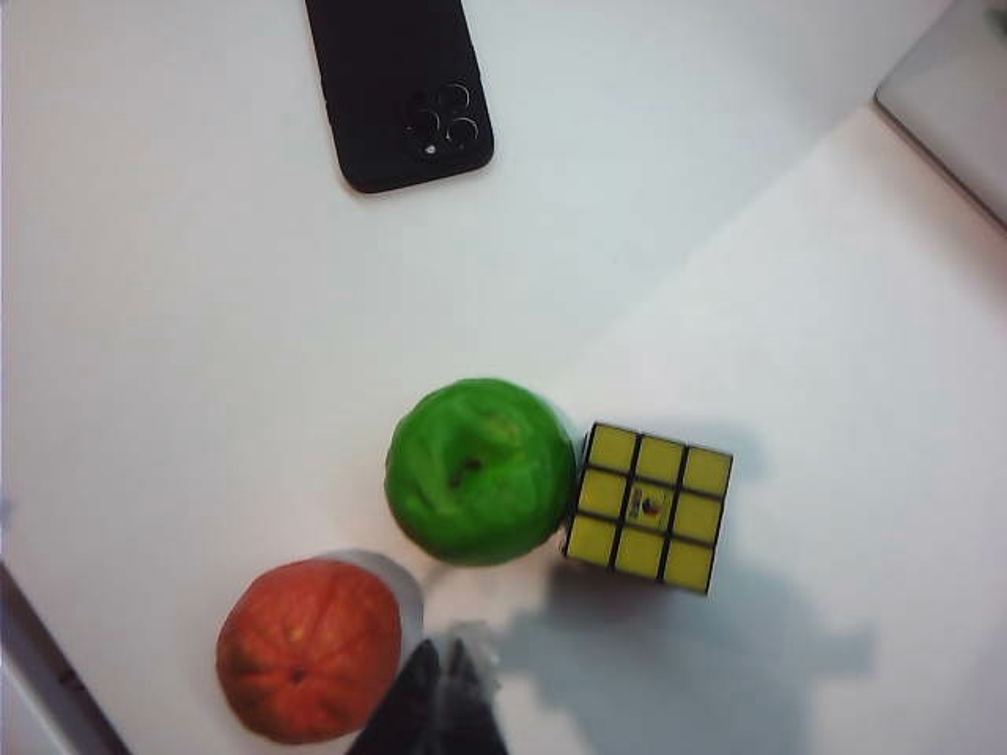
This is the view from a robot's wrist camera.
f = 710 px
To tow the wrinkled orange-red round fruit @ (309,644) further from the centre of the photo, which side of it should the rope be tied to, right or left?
left
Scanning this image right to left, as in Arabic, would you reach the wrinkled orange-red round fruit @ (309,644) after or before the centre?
after
